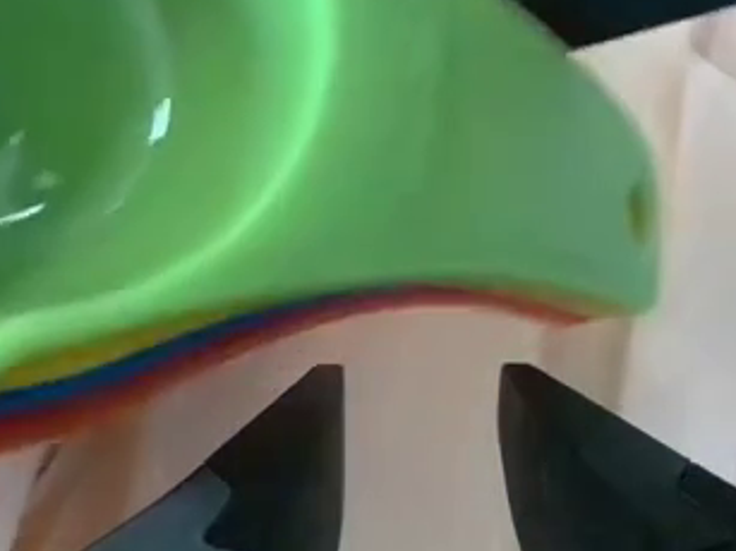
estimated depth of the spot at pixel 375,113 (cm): 7.4
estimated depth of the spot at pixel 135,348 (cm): 6.5
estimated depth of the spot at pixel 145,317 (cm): 6.1
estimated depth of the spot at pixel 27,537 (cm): 11.5
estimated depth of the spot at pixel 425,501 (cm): 15.3
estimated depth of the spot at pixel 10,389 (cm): 6.0
